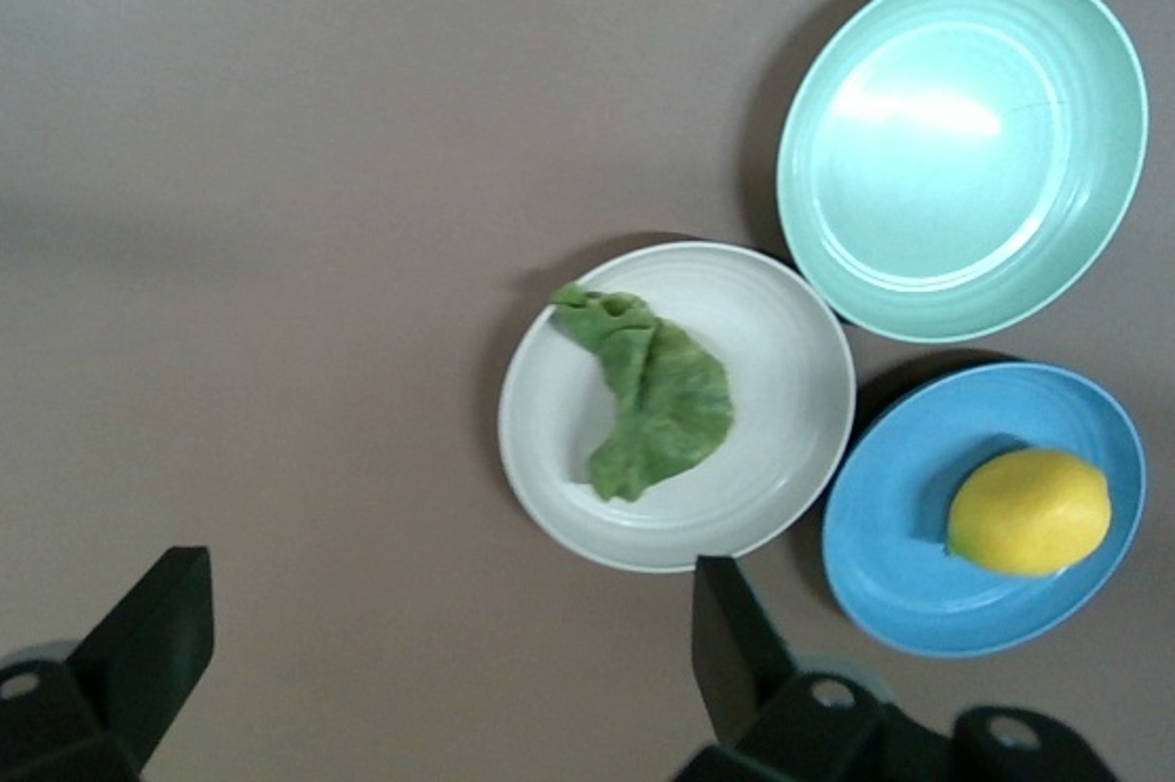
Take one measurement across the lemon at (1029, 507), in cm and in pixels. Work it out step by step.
Actual size ≈ 7.0 cm
Edges: (1029, 449), (1029, 575)
Size in the image = 575 - 449 = 126 px
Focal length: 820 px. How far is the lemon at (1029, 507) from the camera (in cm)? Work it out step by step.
Depth = focal length * actual size / size in the image = 820 * 7.0 / 126 = 45.6 cm
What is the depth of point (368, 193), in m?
0.431
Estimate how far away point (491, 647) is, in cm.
51.3
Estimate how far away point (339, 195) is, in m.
0.430
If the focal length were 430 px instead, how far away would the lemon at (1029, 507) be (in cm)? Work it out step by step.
Depth = focal length * actual size / size in the image = 430 * 7.0 / 126 = 23.9 cm
